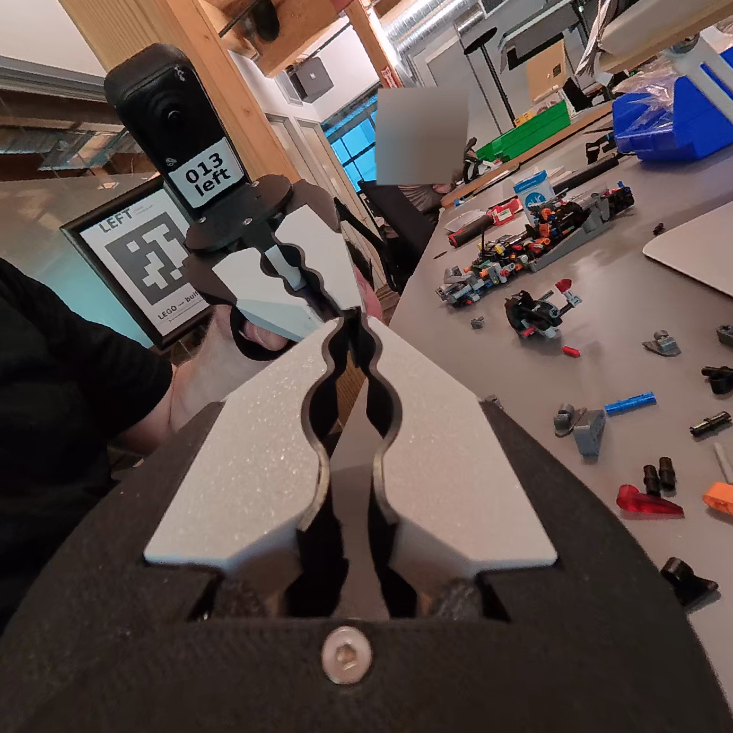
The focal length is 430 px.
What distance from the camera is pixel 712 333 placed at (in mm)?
257

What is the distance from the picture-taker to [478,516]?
71mm

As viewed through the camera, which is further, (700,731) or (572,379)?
(572,379)

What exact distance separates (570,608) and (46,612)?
70mm

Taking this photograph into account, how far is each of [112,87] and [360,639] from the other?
25.0 cm

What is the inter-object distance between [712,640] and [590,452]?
9.5cm

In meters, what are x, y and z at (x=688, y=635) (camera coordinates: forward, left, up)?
(0.058, -0.042, -0.035)

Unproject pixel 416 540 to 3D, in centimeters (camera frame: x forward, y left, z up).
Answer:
(6.9, -0.8, -2.8)

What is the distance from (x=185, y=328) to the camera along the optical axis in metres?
0.961

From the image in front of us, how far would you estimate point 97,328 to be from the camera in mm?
413

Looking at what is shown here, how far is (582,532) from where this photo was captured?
6.9cm

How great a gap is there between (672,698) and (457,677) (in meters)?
0.026

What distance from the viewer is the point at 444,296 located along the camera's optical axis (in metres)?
0.581

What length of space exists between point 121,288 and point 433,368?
0.971 m

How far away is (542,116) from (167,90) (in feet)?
6.532

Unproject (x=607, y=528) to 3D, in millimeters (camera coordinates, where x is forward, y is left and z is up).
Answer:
(70, -38, -26)

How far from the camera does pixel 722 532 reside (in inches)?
6.32

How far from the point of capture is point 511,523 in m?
0.070

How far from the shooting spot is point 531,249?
0.522 metres

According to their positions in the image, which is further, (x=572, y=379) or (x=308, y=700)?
(x=572, y=379)
